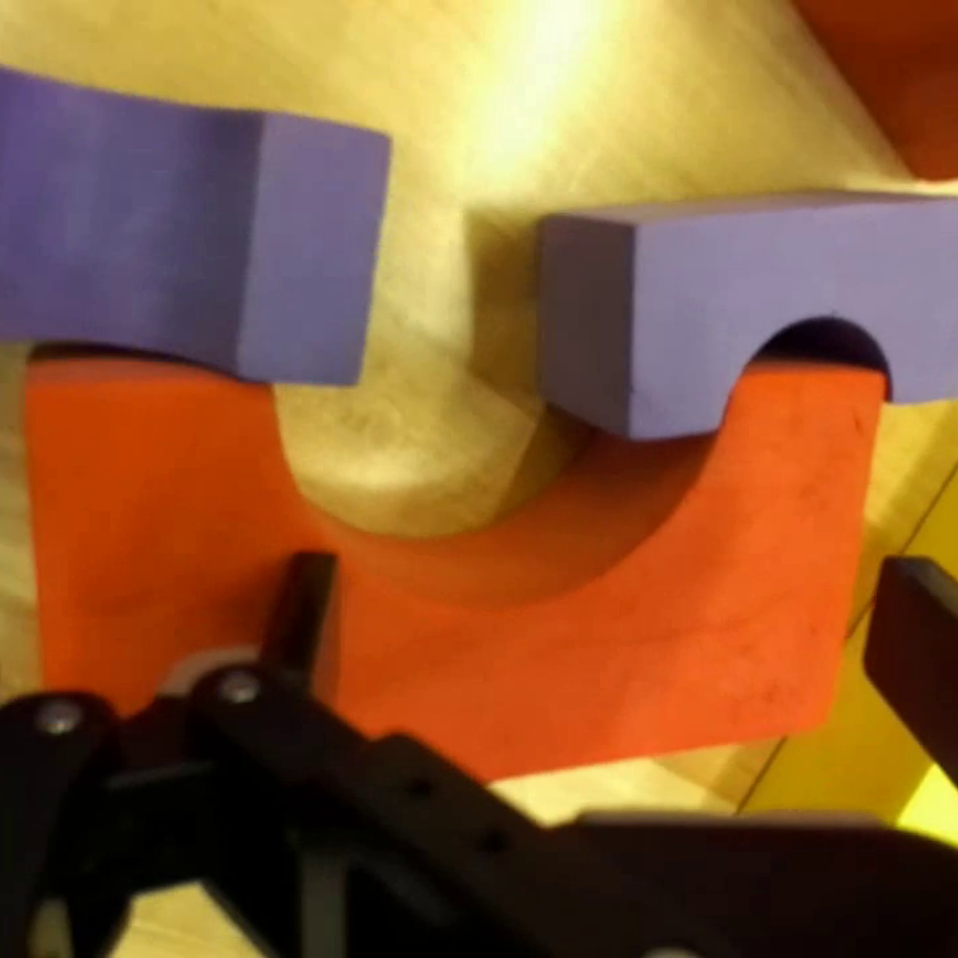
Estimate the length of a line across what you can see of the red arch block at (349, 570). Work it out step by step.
Real size ≈ 14.6 cm
Edge pixels: (35, 569), (856, 572)
Size in the image = √((856 − 35)² + (572 − 569)²) = 821 px
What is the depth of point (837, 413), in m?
0.176
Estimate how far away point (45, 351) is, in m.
0.148
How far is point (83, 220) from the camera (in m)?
0.138
